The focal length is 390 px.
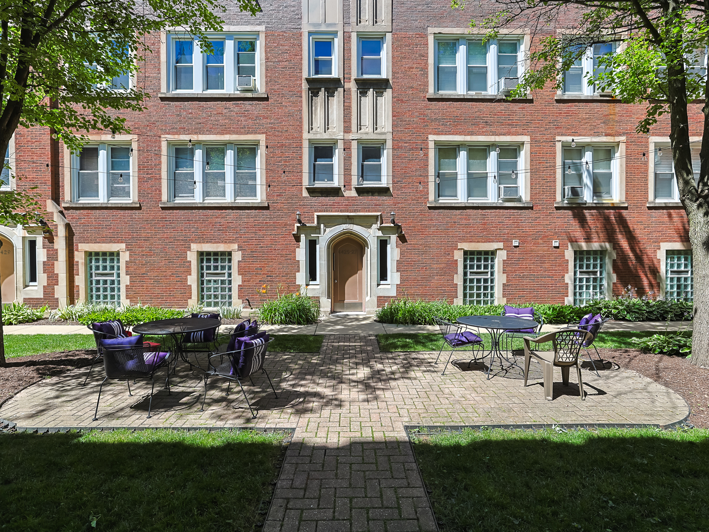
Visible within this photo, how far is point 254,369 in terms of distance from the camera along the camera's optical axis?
5461mm

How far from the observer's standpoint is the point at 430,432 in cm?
452

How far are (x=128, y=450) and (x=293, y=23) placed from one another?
1322cm

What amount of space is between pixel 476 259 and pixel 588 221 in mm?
3875

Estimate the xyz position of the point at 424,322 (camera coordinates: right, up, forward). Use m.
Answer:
(2.09, -1.70, 11.74)

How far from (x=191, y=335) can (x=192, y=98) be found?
28.8ft

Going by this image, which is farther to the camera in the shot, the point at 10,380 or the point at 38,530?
the point at 10,380

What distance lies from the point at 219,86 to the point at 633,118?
45.3 feet

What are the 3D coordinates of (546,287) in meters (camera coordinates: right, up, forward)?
(6.48, -0.72, 13.17)

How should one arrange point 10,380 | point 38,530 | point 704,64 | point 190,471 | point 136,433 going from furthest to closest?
point 704,64 → point 10,380 → point 136,433 → point 190,471 → point 38,530

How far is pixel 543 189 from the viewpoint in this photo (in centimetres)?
1307

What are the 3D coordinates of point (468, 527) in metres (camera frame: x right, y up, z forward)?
(0.85, -1.94, 2.91)

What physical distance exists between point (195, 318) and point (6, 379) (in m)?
2.85

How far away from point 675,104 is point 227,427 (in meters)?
9.00

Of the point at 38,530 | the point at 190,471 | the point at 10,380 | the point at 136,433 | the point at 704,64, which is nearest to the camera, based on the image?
the point at 38,530

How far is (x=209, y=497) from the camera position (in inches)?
128

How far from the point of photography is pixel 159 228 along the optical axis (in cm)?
1307

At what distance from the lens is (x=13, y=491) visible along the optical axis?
3373mm

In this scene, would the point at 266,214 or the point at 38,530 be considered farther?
the point at 266,214

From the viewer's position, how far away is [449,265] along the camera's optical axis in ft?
43.1

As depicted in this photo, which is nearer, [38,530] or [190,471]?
[38,530]

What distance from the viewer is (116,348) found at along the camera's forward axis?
5082 millimetres

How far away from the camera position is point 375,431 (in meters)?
4.54
